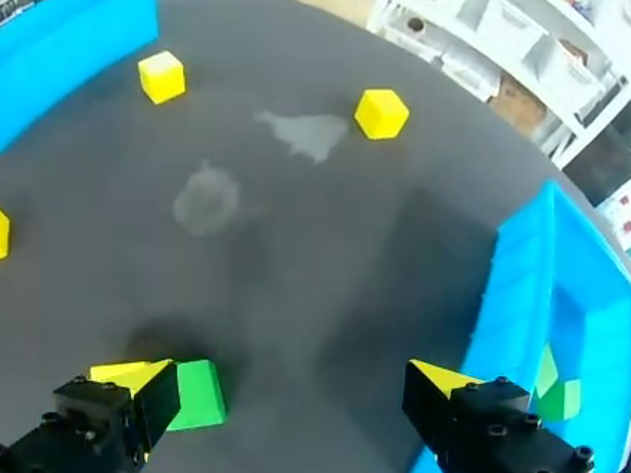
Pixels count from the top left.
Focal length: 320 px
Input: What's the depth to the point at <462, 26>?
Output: Around 99.3 centimetres
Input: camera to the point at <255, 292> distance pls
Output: Around 17.4 centimetres
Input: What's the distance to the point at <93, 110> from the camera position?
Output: Around 21.4 centimetres
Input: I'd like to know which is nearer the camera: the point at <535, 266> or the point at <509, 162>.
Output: The point at <535, 266>
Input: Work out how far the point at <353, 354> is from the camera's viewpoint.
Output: Around 16.9 centimetres
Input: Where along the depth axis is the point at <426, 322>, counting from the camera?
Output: Around 18.8 centimetres
